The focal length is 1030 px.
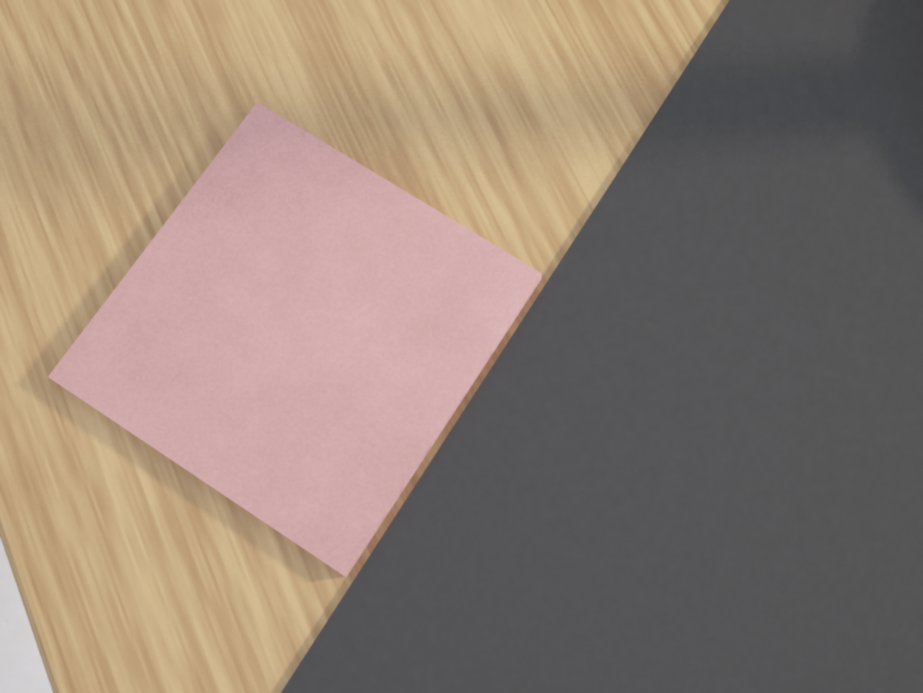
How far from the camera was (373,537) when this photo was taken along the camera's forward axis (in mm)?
224

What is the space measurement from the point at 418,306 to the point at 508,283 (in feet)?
0.069

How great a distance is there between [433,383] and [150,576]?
7.4cm

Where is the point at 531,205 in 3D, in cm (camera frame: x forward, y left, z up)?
(24.3, -1.7, 3.3)

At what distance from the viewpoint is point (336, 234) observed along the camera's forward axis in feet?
0.778

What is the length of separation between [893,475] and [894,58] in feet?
0.336

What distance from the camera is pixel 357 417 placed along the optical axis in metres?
0.226

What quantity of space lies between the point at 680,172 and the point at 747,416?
6.0cm

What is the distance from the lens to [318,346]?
23.1 centimetres

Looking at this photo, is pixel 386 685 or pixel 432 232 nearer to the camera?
pixel 386 685

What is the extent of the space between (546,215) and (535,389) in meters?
0.042

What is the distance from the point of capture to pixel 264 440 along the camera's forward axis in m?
0.225

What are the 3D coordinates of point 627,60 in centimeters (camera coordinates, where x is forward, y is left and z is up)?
(25.3, -4.1, 7.0)

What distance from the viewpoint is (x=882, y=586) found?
22.0cm

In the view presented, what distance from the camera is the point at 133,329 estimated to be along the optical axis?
23.2 centimetres

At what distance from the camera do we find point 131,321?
23.2cm

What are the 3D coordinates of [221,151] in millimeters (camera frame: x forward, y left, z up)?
(243, 57, 46)

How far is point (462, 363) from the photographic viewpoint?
22.9 centimetres

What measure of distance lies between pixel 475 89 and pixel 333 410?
3.40 inches
